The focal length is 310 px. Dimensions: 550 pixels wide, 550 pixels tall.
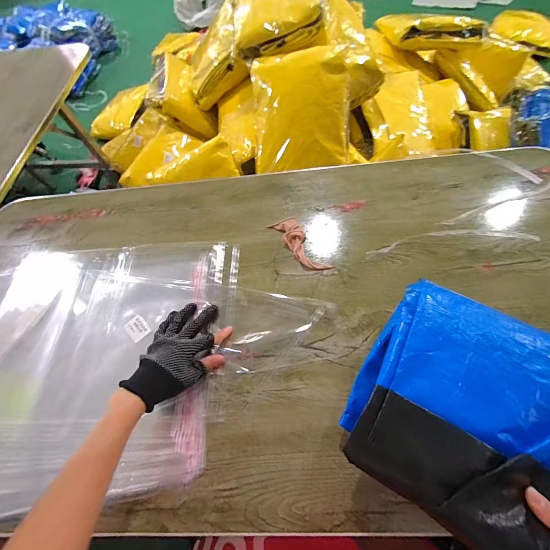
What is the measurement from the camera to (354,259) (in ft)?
1.714

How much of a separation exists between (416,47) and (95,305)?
3.974 ft

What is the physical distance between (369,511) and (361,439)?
12.3 cm

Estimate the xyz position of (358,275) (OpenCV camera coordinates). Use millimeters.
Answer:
(141, 2, 508)

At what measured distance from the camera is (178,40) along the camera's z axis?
5.508 ft

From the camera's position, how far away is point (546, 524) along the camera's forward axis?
0.282 metres

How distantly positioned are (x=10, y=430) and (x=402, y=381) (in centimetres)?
55.7

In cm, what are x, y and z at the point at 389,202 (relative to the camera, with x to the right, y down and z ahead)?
(21.9, -13.7, 57.0)

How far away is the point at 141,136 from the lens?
1102 millimetres

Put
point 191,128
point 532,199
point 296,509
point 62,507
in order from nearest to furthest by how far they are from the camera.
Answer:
point 62,507, point 296,509, point 532,199, point 191,128

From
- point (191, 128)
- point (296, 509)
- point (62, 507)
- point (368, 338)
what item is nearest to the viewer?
point (62, 507)

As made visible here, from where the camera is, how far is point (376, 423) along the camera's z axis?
322 mm

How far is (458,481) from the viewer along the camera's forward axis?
291 mm

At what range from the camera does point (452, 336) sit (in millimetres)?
352

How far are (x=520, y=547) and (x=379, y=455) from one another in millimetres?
149

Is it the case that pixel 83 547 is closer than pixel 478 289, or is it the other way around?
pixel 83 547

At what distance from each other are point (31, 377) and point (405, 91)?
1.124 meters

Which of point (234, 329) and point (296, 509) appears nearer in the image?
point (296, 509)

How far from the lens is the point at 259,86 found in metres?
0.758

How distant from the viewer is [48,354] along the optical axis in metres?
0.516

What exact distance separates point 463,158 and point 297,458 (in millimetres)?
625

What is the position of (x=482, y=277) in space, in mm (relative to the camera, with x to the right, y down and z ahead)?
(336, 4, 478)

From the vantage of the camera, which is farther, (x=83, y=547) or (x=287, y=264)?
(x=287, y=264)
